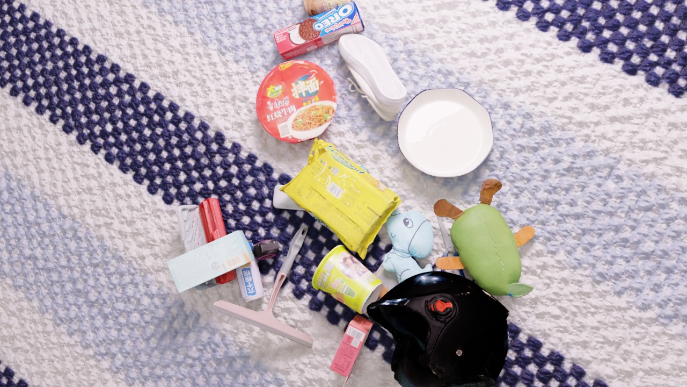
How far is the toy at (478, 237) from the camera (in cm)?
102.7
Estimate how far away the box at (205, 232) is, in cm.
113.7
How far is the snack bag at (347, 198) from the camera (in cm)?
107.7
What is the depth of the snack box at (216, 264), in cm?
107.8
